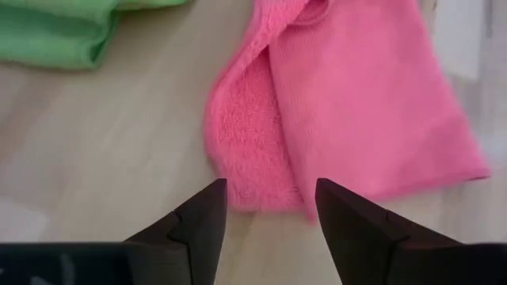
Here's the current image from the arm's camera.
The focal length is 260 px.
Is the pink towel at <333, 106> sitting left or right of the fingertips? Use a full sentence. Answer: The pink towel at <333, 106> lies to the gripper's right.
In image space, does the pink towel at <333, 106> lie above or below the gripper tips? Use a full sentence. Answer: In the shot, the pink towel at <333, 106> is above the gripper tips.
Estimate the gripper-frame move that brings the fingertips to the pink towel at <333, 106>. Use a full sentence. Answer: In the end effector's own frame, reaching the pink towel at <333, 106> takes a move of 4.0 cm to the right, 2.1 cm up and 6.4 cm forward.
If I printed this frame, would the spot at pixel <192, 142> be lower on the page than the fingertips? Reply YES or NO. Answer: NO.
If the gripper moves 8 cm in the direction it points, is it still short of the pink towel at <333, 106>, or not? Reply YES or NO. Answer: NO
